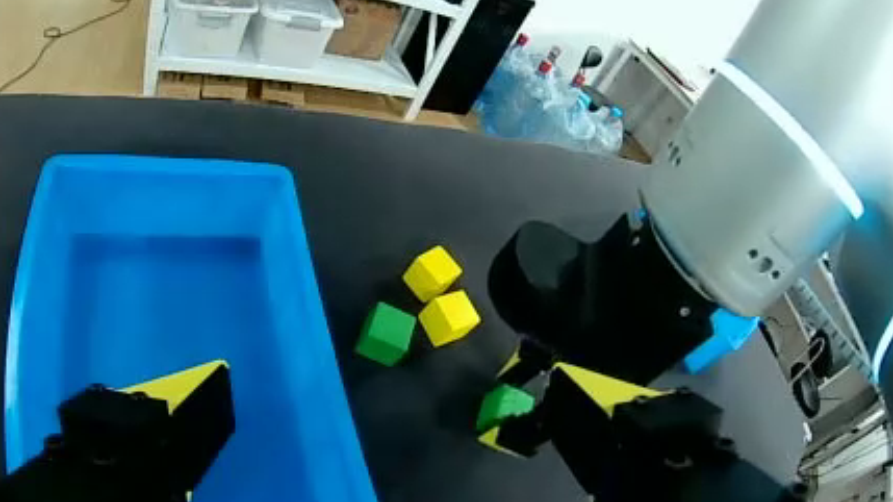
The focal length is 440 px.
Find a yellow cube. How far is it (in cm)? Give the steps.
Position in the image: (436, 271)
Opposite edges: (413, 292), (451, 254)
Size in the image = sqrt((451 - 413)**2 + (292 - 254)**2) = 54 px
True size ~ 4.4 cm
Depth = focal length * true size / size in the image = 440 * 4.4 / 54 = 35.9 cm
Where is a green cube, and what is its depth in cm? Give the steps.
Position in the image: (390, 330)
Opposite edges: (375, 359), (399, 311)
Size in the image = sqrt((399 - 375)**2 + (359 - 311)**2) = 54 px
True size ~ 3.8 cm
Depth = focal length * true size / size in the image = 440 * 3.8 / 54 = 31.0 cm
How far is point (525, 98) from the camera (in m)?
1.859
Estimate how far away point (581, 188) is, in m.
0.607
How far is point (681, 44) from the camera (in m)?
2.691
